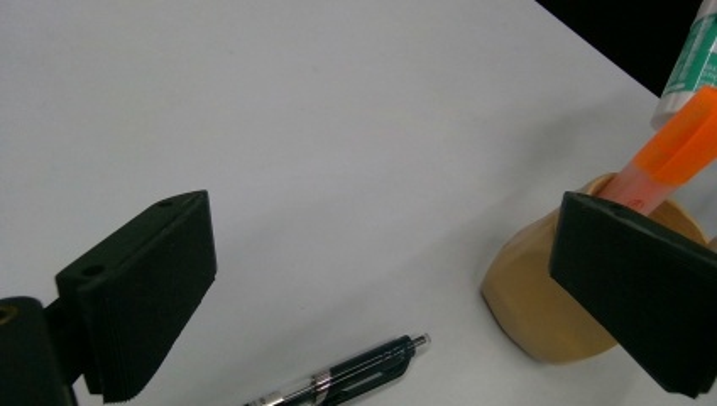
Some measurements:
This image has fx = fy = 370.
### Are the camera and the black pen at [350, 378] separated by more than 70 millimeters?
Yes.

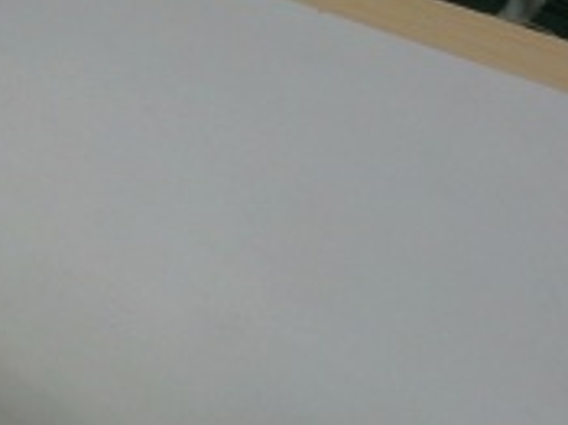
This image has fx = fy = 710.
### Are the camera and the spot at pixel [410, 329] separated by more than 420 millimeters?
No.

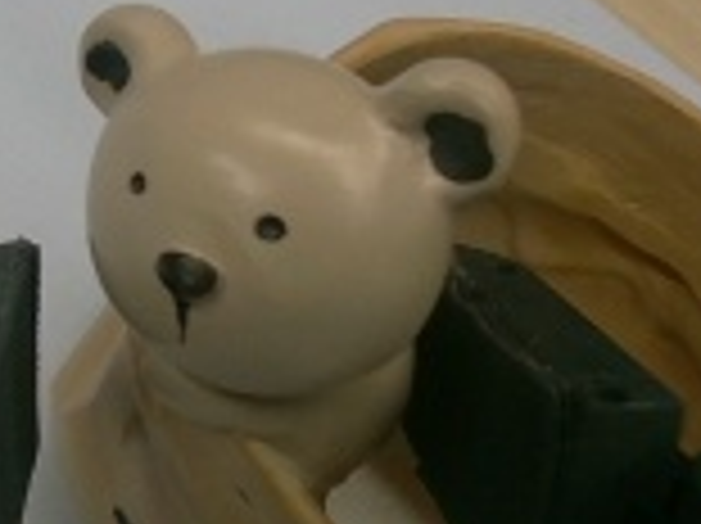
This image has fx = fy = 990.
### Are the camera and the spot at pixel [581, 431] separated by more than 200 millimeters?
No.

